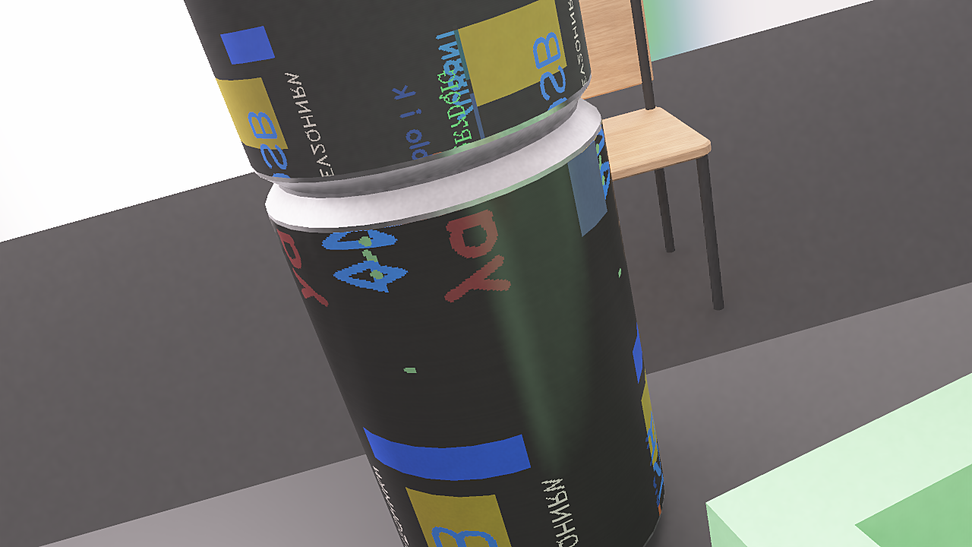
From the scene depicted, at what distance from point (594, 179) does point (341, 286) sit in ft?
0.174

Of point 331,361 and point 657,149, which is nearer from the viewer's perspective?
point 331,361

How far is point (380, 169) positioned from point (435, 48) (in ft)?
0.073

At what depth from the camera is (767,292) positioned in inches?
75.39

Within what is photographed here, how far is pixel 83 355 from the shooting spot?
262.1 cm

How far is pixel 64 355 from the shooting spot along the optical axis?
8.734ft

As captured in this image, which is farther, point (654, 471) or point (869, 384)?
point (869, 384)

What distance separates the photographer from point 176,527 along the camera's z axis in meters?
0.231

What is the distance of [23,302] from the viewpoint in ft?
10.821

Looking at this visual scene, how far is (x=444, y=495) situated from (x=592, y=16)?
6.349ft

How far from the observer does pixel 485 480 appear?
15.0cm

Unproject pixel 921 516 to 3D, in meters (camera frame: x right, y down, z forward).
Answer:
(0.054, 0.030, 0.090)

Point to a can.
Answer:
(488, 345)

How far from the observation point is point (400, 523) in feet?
0.574

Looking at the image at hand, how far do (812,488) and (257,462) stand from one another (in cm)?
186.2

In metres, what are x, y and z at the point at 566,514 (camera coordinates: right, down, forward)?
(0.018, 0.053, 0.157)

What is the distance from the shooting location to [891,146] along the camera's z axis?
8.315 feet

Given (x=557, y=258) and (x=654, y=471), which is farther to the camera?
(x=654, y=471)
